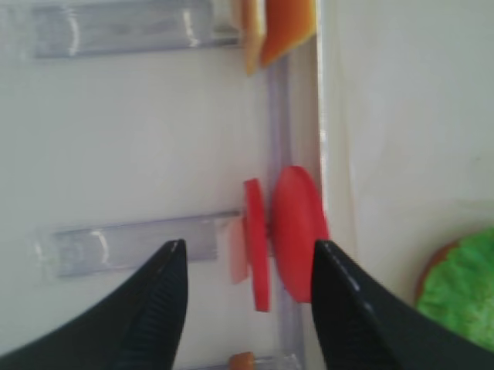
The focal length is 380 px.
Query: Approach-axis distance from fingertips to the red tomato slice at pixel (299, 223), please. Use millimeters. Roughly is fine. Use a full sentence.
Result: Only counting the approach direction, the red tomato slice at pixel (299, 223) is forward of the fingertip plane by 76 mm.
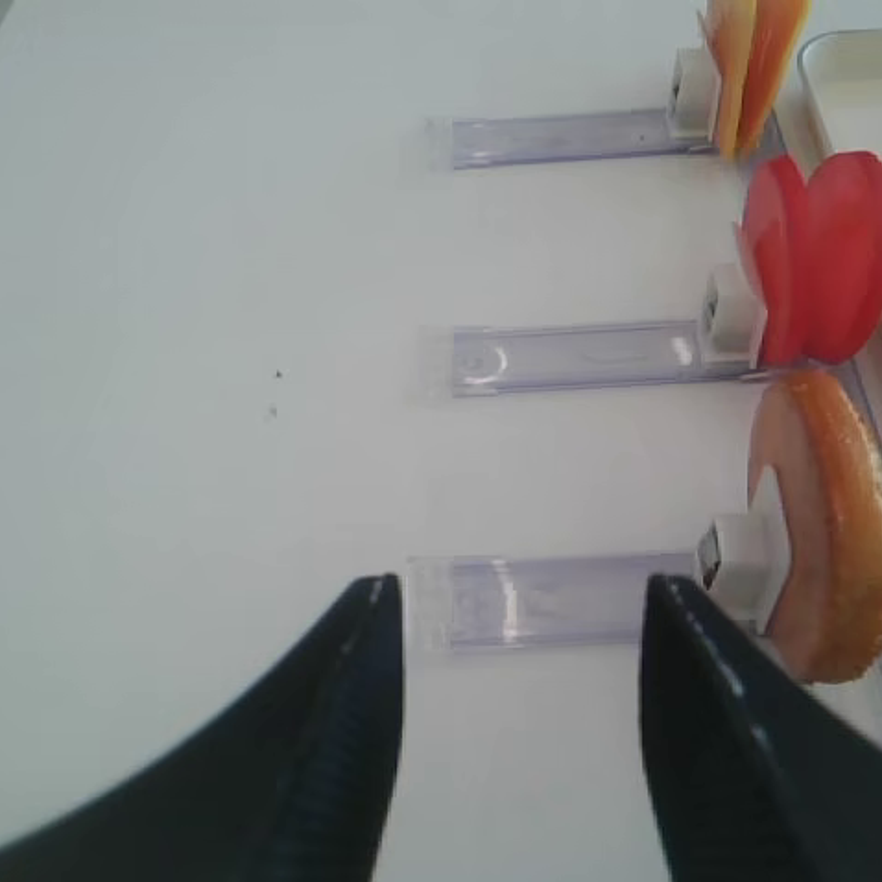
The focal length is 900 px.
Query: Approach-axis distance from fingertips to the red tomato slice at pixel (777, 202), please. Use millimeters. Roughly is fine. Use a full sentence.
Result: Only counting the approach direction, the red tomato slice at pixel (777, 202) is forward of the fingertip plane by 237 mm.
